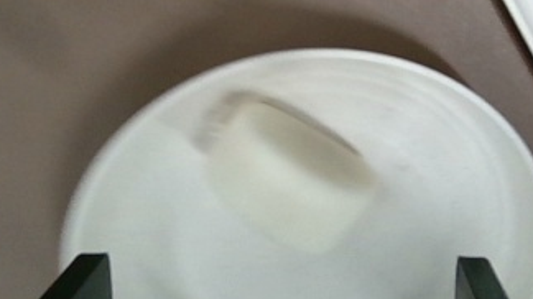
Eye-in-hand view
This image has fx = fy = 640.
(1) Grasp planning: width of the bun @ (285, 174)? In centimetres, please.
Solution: 7.0
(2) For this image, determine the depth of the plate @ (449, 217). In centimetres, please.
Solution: 27.8
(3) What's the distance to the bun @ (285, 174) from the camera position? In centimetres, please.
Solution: 25.7
